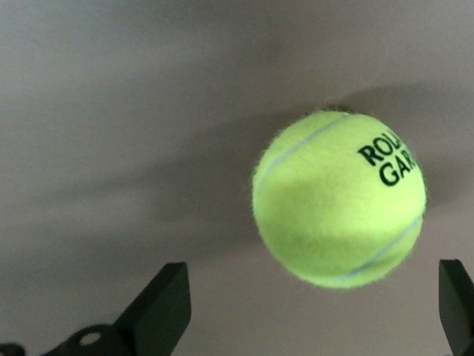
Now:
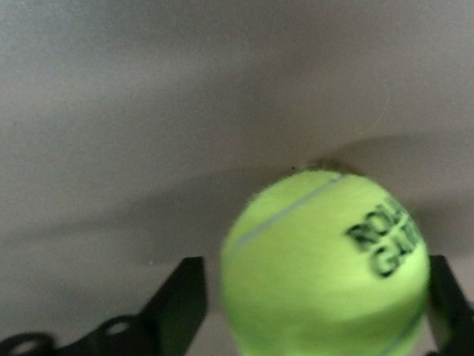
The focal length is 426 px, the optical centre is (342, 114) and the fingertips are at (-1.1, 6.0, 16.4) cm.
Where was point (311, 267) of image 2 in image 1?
[331, 177]
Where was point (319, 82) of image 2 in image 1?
[324, 45]
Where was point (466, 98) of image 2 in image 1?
[457, 57]
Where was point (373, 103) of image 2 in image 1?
[374, 59]
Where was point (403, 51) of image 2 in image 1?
[400, 17]
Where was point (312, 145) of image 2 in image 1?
[320, 97]
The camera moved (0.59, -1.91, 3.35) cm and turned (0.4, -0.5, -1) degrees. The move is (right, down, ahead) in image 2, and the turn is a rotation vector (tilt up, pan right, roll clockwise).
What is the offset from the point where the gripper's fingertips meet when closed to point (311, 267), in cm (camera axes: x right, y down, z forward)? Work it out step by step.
Match in image 1: (331, 177)
Lens distortion: small
With the camera's turn undone = (331, 177) rotated by (-0.4, 0.5, 1) degrees = (334, 180)
Disparity in y = 180 - 267 = -87 px
Pixels from centre = 180 - 114 = 66 px
Depth = (focal length × move down - pixels from centre × move ahead) / disparity = (426 × (-1.91) - 66 × 3.35) / (-87) = (-813.66 - 221.1) / (-87) = -1034.76 / (-87) = 11.9 cm
Right of the camera = (x - centre x) × depth / focal length = (311 - 342) × 11.9 / 426 = -0.9 cm
Down from the camera = (y - centre y) × depth / focal length = (267 - 114) × 11.9 / 426 = 4.3 cm
Offset = (right, down, depth) - fingertips = (-0.9, 4.3, 11.9) - (-1.1, 6.0, 16.4) = (0.2, -1.7, -4.5) cm
Would closing now pinch that exact spot? no
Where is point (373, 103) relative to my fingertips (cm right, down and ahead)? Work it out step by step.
Match in image 1: (374, 59)
Lens distortion: small
With the camera's turn undone = (374, 59) rotated by (-0.4, 0.5, 1) degrees = (379, 63)
Disparity in y = 63 - 103 = -40 px
Pixels from centre = 63 - 114 = -51 px
Depth = (focal length × move down - pixels from centre × move ahead) / disparity = (426 × (-1.91) - (-51) × 3.35) / (-40) = (-813.66 - (-170.85)) / (-40) = -642.81 / (-40) = 16.1 cm
Right of the camera = (x - centre x) × depth / focal length = (373 - 342) × 16.1 / 426 = 1.2 cm
Down from the camera = (y - centre y) × depth / focal length = (103 - 114) × 16.1 / 426 = -0.4 cm
Offset = (right, down, depth) - fingertips = (1.2, -0.4, 16.1) - (-1.1, 6.0, 16.4) = (2.3, -6.4, -0.3) cm
Would closing now pinch that exact spot? no
